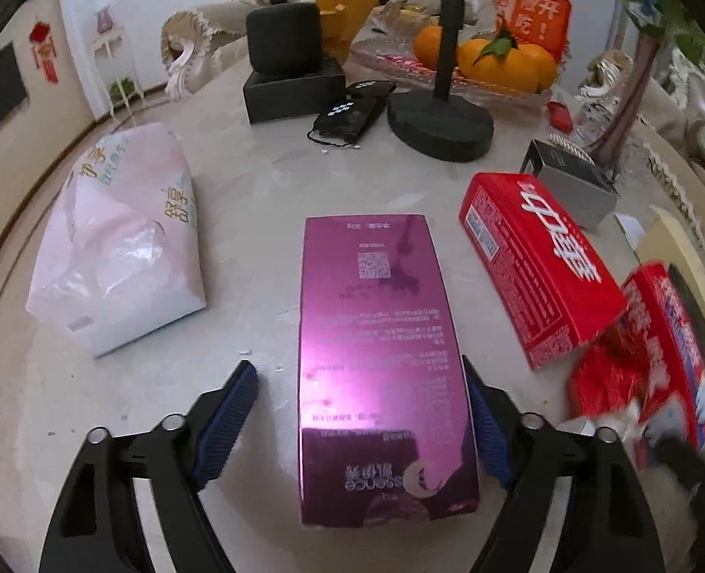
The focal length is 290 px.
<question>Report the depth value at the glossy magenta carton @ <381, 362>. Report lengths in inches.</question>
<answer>3.8</answer>
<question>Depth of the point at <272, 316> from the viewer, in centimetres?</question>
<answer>13.5</answer>
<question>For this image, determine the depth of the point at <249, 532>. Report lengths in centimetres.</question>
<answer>8.0</answer>
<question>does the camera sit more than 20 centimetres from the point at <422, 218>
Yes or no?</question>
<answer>No.</answer>
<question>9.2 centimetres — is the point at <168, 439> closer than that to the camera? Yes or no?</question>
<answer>Yes.</answer>
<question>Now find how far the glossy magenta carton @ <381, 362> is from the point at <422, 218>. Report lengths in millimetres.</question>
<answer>73</answer>
